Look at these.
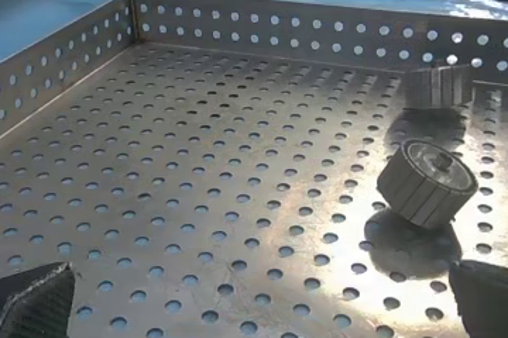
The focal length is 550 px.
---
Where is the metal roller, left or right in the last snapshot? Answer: Right.
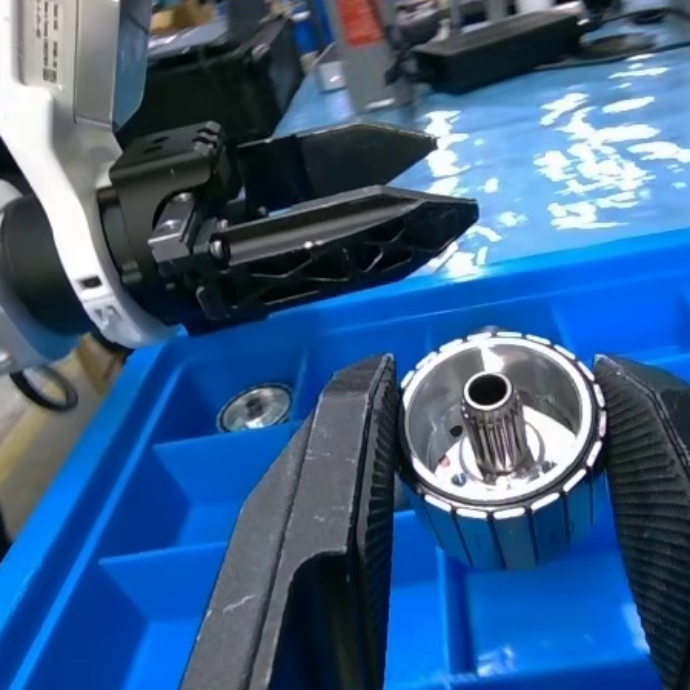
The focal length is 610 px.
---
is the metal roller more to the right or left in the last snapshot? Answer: Right.
